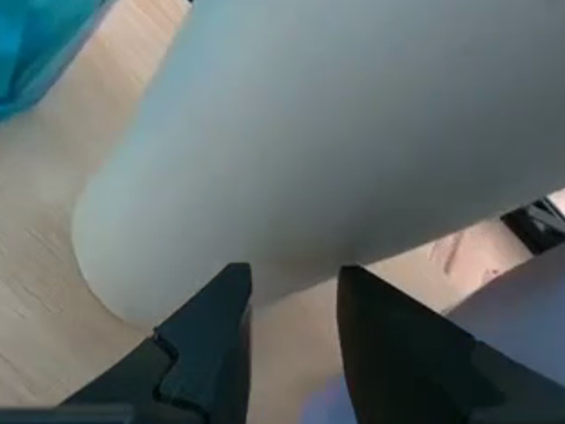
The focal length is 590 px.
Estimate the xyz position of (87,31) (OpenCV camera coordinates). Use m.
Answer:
(-0.048, -0.044, 0.139)

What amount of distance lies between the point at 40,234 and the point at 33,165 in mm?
20

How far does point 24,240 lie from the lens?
0.477 feet

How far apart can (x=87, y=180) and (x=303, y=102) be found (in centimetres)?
10.0

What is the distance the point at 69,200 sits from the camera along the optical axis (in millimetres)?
158

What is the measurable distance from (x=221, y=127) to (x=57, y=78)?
0.292 feet

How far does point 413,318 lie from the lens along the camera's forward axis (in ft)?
0.274

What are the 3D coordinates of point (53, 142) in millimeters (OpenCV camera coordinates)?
(-66, -20, 162)

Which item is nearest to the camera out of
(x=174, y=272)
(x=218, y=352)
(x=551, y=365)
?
(x=218, y=352)

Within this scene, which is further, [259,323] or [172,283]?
[259,323]

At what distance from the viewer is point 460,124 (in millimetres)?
74

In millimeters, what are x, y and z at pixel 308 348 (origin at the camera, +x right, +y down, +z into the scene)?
(8, 43, 188)

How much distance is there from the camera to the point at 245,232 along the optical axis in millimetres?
107

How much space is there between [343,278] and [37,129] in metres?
0.104

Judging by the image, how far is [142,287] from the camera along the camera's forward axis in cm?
13.7

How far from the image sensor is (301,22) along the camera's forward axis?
7.7 centimetres

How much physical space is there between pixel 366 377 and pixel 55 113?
0.403 ft

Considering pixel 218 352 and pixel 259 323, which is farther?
pixel 259 323

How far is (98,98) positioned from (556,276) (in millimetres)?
136

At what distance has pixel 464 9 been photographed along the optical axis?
0.064 meters

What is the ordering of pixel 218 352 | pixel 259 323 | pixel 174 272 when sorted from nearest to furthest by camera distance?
1. pixel 218 352
2. pixel 174 272
3. pixel 259 323

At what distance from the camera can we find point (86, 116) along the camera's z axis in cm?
17.3

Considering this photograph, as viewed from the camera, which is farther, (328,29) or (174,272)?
(174,272)
